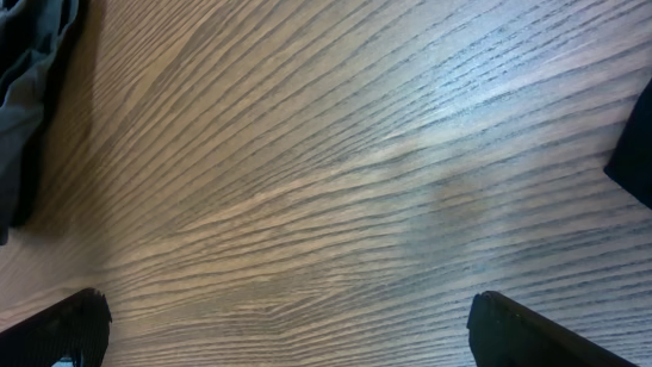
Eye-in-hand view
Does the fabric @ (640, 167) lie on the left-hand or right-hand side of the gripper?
Right.

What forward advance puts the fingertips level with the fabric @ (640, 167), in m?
0.063 m ahead.

